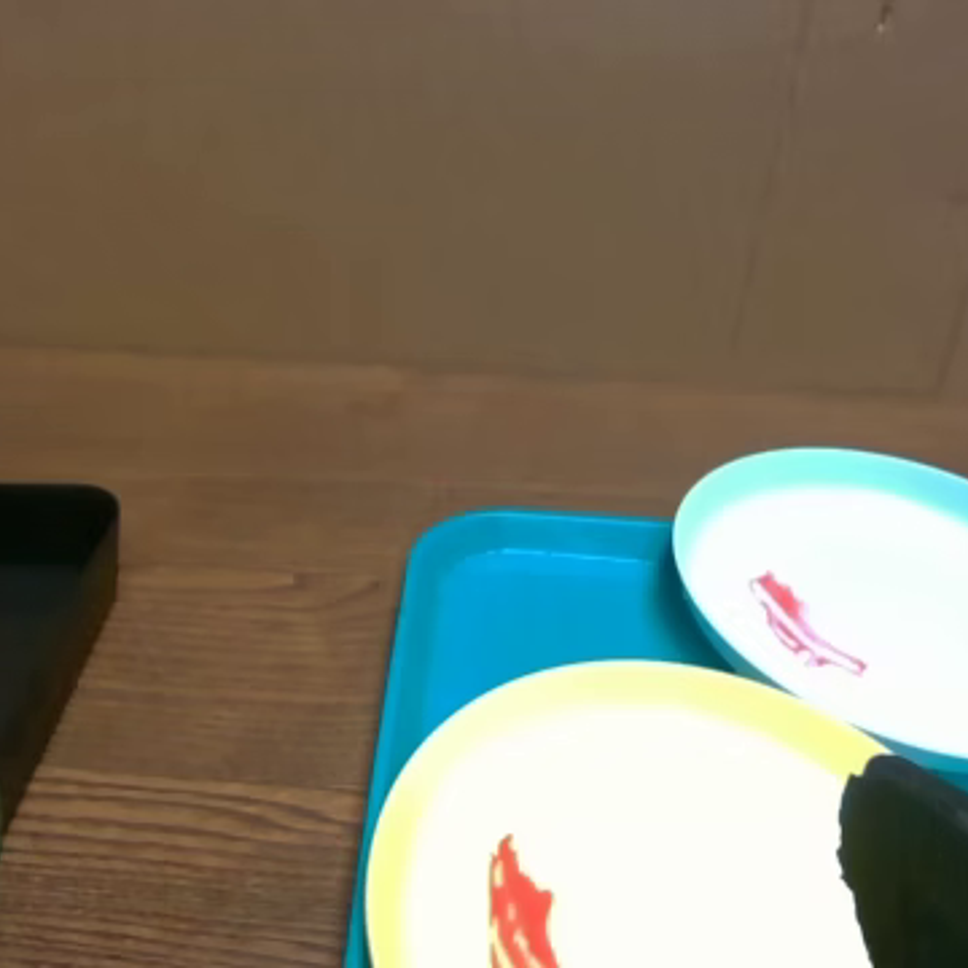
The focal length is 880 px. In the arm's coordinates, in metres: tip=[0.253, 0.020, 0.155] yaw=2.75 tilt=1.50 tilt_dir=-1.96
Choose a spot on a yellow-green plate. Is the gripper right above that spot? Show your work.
Yellow-green plate: pixel (638, 810)
Where the gripper would land: below the image
Gap right in the image ≈ 0.079 m
Gap up in the image ≈ 0.132 m
Image right, in the arm's axes = (cos(yaw), sin(yaw)) = (cos(2.75), sin(2.75)) = (-0.924, 0.382)
Image up, in the arm's axes = (-sin(yaw), cos(yaw)) = (-0.382, -0.924)
Move = gap right × image right + gap up × image up = 0.079 × (-0.924, 0.382) + 0.132 × (-0.382, -0.924) = (-0.123, -0.092) m
Target = tip + move = (0.253, 0.020) + (-0.123, -0.092) = (0.130, -0.072) m
Distance to move = √((-0.123)² + (-0.092)²) = 0.154 m
Lined up (within 0.02 m)? 0.154 ≥ 0.02, so no
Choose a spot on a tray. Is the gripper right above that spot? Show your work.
Tray: pixel (490, 606)
Where the gripper would land: below the image
Gap right in the image ≈ 0.036 m
Gap up in the image ≈ 0.244 m
Image right, in the arm's axes = (cos(yaw), sin(yaw)) = (cos(2.75), sin(2.75)) = (-0.924, 0.382)
Image up, in the arm's axes = (-sin(yaw), cos(yaw)) = (-0.382, -0.924)
Move = gap right × image right + gap up × image up = 0.036 × (-0.924, 0.382) + 0.244 × (-0.382, -0.924) = (-0.126, -0.212) m
Target = tip + move = (0.253, 0.020) + (-0.126, -0.212) = (0.127, -0.192) m
Distance to move = √((-0.126)² + (-0.212)²) = 0.247 m
Lined up (within 0.02 m)? 0.247 ≥ 0.02, so no
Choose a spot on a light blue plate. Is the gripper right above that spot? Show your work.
Light blue plate: pixel (920, 606)
Where the gripper would land: below the image
Gap right in the image ≈ 0.223 m
Gap up in the image ≈ 0.238 m
Image right, in the arm's axes = (cos(yaw), sin(yaw)) = (cos(2.75), sin(2.75)) = (-0.924, 0.382)
Image up, in the arm's axes = (-sin(yaw), cos(yaw)) = (-0.382, -0.924)
Move = gap right × image right + gap up × image up = 0.223 × (-0.924, 0.382) + 0.238 × (-0.382, -0.924) = (-0.297, -0.135) m
Target = tip + move = (0.253, 0.020) + (-0.297, -0.135) = (-0.044, -0.115) m
Distance to move = √((-0.297)² + (-0.135)²) = 0.326 m
Lined up (within 0.02 m)? 0.326 ≥ 0.02, so no
